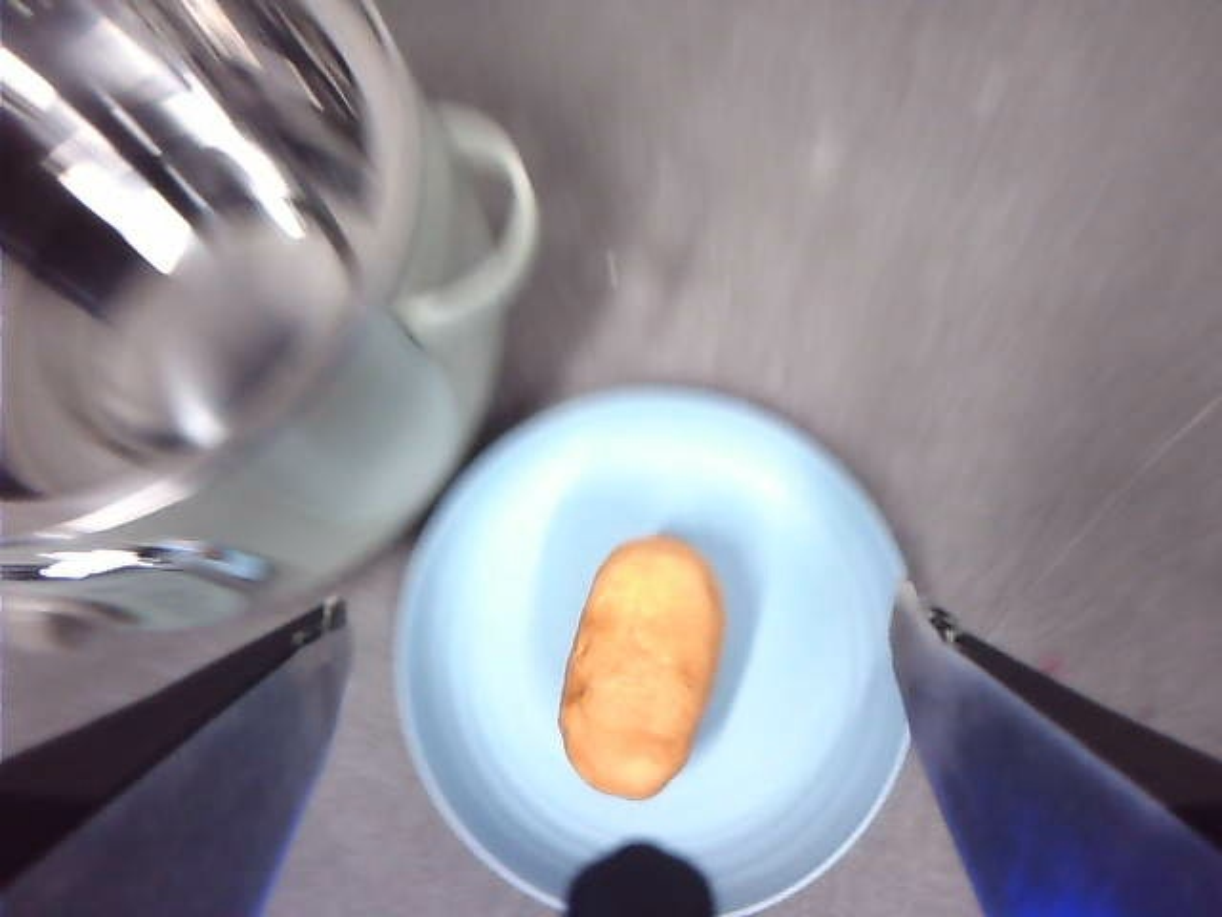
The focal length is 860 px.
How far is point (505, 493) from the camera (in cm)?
36.4
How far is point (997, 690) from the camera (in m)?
0.086
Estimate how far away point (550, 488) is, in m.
0.369
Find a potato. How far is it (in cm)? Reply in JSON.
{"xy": [642, 661], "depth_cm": 29.8}
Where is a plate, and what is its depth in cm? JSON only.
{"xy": [820, 574], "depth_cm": 35.5}
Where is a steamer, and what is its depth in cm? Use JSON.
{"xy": [382, 440], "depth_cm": 30.0}
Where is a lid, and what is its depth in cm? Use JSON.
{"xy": [172, 270], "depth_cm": 40.3}
